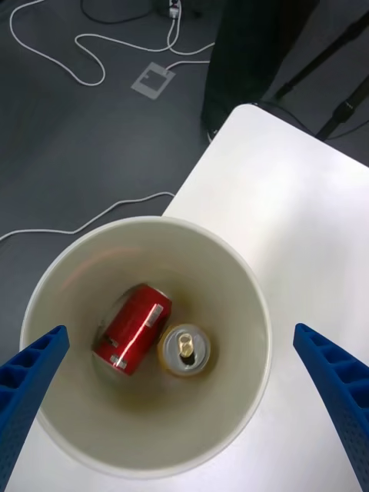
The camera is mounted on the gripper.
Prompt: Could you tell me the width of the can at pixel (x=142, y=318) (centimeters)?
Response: 6.4

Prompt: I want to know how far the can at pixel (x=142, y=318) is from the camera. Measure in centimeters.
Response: 41.4

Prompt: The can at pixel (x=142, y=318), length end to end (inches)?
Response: 4.6

